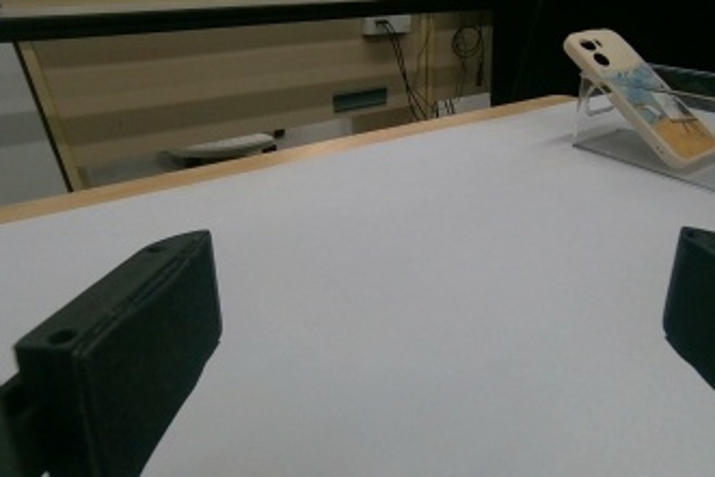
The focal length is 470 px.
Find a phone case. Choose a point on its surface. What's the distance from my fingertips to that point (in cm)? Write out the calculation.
Where the fingertips would meet: at (431, 249), depth ≈ 11.4 cm
Phone case: at (679, 137), depth ≈ 41.7 cm
Ahead = object depth - fingertip depth = 41.7 - 11.4 = 30.3 cm
Right of the fingertips ≈ 24.7 cm
Down from the fingertips ≈ -8.0 cm
Distance = sqrt(ahead^2 + right^2 + down^2) = sqrt(30.3^2 + 24.7^2 + (-8.0)^2) = 39.9 cm
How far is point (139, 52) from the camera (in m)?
1.239
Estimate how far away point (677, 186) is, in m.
0.390
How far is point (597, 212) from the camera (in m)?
0.350
